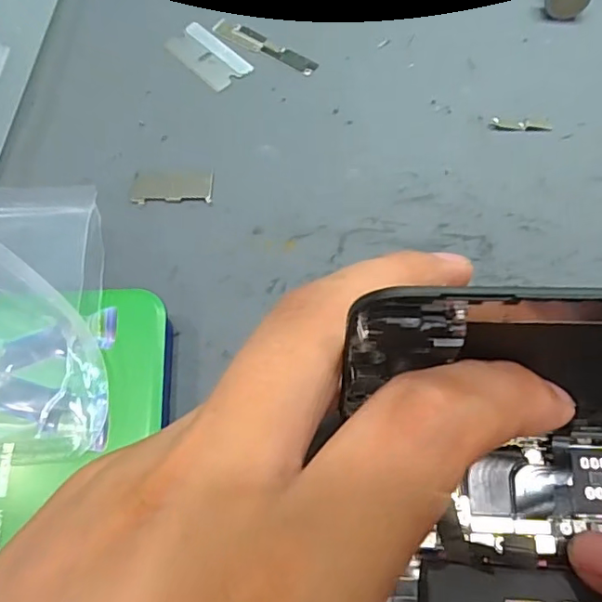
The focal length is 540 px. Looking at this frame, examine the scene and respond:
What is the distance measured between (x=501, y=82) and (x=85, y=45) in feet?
0.57

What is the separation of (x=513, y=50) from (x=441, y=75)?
0.03m

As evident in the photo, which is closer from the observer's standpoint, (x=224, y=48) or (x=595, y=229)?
(x=595, y=229)

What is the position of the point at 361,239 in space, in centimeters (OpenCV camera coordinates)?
(2.1, -2.1, 18.3)

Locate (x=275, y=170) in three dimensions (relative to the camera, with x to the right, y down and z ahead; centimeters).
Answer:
(-0.9, -4.8, 19.6)

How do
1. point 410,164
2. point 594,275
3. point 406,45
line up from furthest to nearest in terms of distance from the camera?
point 406,45 > point 410,164 > point 594,275

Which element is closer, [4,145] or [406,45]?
[4,145]

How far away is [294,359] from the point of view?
10.0 centimetres

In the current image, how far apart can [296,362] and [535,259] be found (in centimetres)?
11.3

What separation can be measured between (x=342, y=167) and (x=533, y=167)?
69 mm

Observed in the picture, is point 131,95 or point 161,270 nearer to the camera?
point 161,270

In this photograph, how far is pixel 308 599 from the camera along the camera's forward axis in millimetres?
73

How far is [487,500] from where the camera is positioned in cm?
13.9

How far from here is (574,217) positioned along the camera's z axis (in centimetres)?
18.5

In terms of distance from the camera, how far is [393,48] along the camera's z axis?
224mm

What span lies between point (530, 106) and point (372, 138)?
0.06 m

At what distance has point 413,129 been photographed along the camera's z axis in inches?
8.06

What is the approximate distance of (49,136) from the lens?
205mm

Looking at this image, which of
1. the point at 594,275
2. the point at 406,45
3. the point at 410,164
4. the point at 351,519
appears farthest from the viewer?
the point at 406,45

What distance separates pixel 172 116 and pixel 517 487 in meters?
0.18

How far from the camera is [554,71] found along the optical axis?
0.22 meters

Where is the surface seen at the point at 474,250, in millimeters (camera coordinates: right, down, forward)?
(58, -17, 180)

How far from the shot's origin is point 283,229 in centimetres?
18.5
